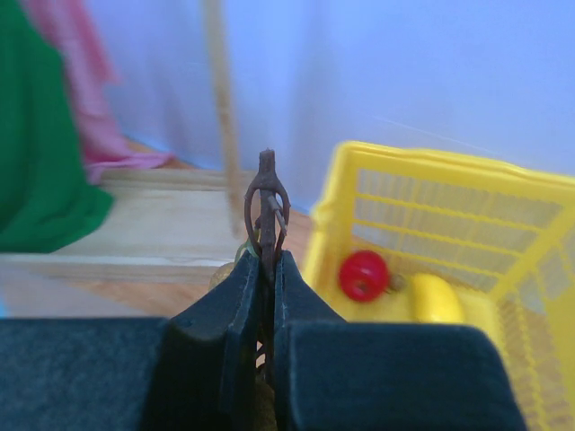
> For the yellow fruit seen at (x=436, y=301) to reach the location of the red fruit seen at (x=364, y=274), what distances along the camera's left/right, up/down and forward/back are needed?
Left: 10.1 centimetres, up: 3.7 centimetres, forward: 1.5 centimetres.
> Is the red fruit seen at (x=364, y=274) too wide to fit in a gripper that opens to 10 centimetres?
No.
